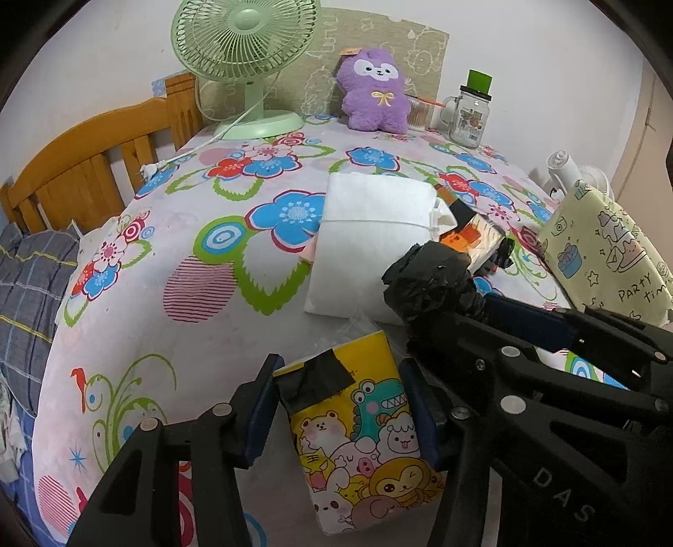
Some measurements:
Query: Find the distance between the purple plush toy at x=377, y=97 and the camera. (Unit: centimeters) Leave out the unit.
Result: 37.0
Query: Find the distance between the flowered bedspread at x=168, y=253 and the camera. (Unit: centimeters) Leave out the unit.
Result: 17.4
Query: Find the distance between the yellow tissue pack at x=362, y=429 and the camera. (Unit: centimeters) Leave out the unit.
Result: 8.4
